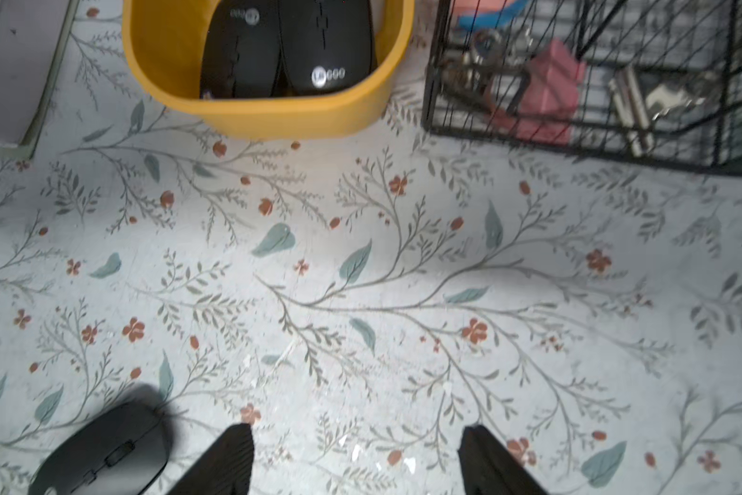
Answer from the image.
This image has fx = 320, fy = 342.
**Question:** Which of the image's two halves, left or right, should you print if you want the black computer mouse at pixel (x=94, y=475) in the print? Answer in JSON.
**Answer:** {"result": "left"}

**Question:** Suppose the photo fades out column by column, beginning on the left. Is the yellow storage box at pixel (x=170, y=10) gone before the middle of the picture? Answer in JSON.
**Answer:** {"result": "yes"}

